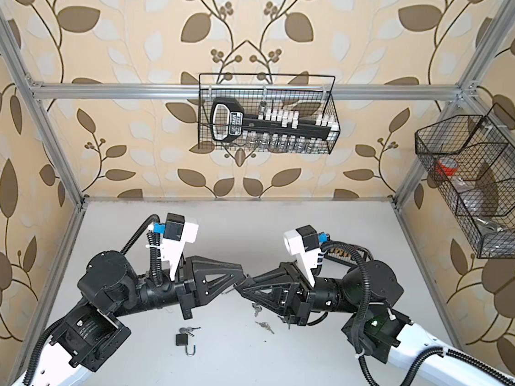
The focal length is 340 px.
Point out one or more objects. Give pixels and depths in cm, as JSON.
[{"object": "back wire basket", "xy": [257, 112], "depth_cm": 82.9}, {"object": "black socket holder rail", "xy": [229, 122], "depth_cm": 86.0}, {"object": "black padlock open shackle", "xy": [181, 339], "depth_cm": 89.7}, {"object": "side wire basket", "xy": [502, 189], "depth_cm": 77.7}]
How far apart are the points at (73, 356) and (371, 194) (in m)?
1.145
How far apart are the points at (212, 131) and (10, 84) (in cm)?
55.2
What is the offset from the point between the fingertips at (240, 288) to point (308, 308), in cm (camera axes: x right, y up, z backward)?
10.0, -2.6, 2.8
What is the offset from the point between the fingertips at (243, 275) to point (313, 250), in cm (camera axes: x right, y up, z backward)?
10.6, 4.1, 1.9
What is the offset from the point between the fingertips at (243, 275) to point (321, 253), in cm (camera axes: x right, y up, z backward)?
12.3, 3.5, 0.3
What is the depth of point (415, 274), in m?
1.043
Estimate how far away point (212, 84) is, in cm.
93.6
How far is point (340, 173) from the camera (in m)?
1.178
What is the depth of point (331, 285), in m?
0.548
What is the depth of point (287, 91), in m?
0.918
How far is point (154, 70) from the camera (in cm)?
91.2
